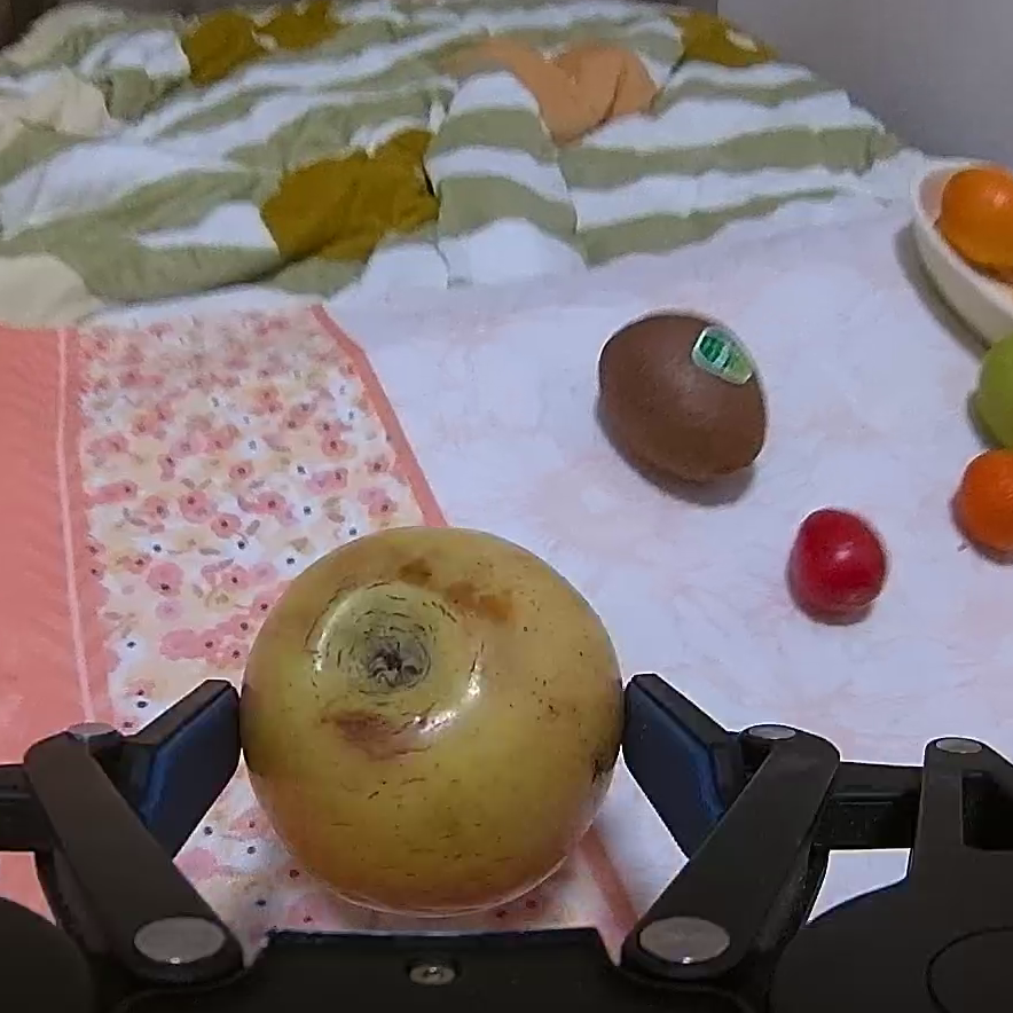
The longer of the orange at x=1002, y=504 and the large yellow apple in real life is the large yellow apple.
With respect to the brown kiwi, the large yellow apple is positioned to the left in the frame.
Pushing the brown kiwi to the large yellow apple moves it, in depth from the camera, closer
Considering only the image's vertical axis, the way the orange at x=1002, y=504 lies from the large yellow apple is up.
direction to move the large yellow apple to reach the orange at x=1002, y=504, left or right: right
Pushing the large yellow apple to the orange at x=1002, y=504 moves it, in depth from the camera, farther
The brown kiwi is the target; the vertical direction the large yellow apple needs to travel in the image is up.
